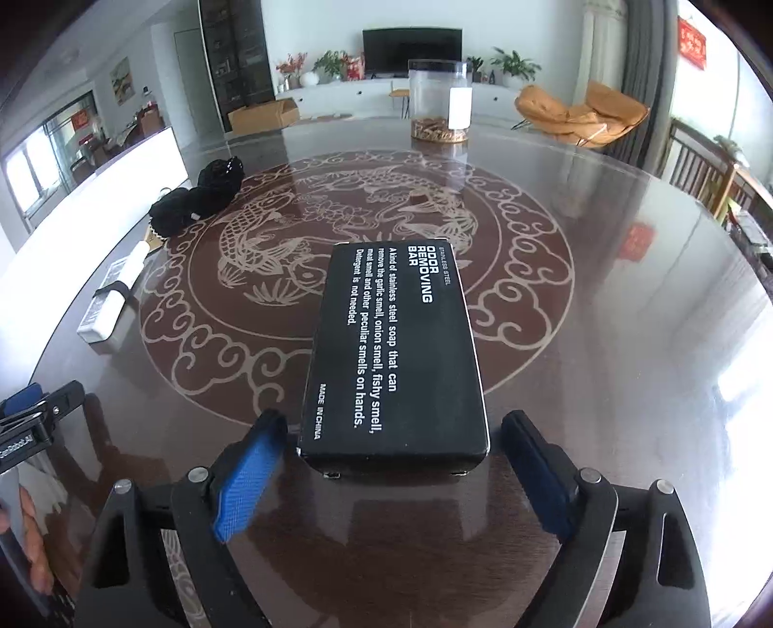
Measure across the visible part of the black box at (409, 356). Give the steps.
True span ≈ 5.4 cm
Edges: (312, 357), (475, 356)
Apparent span = √((475 - 312)² + (357 - 356)²) = 163 px
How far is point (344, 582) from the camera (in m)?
0.080
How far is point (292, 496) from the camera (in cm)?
10.1
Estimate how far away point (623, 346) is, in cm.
13.2
